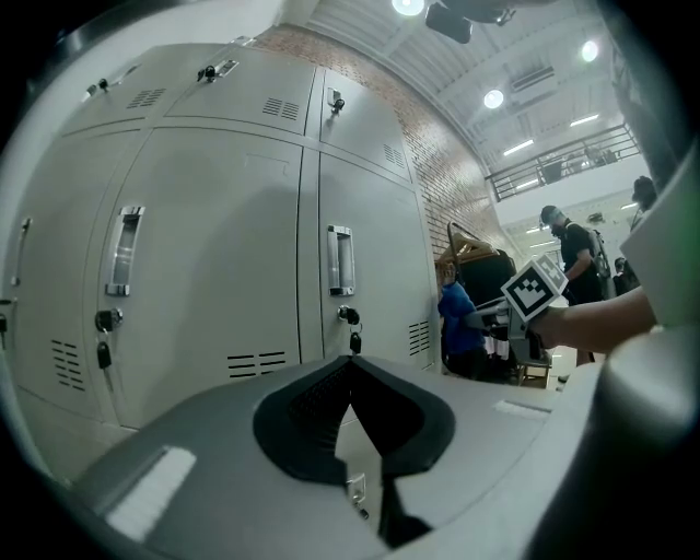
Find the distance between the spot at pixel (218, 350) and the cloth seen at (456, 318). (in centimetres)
Around 38.8 centimetres
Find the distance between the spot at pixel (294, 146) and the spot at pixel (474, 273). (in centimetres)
Around 130.0 centimetres
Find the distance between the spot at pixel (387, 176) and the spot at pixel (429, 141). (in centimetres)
Around 291.2 centimetres
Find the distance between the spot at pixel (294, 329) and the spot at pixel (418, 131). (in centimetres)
Around 316.1 centimetres
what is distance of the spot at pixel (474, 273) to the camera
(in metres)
Around 1.041 metres
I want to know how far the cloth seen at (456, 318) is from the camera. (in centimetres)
Around 29.4 centimetres
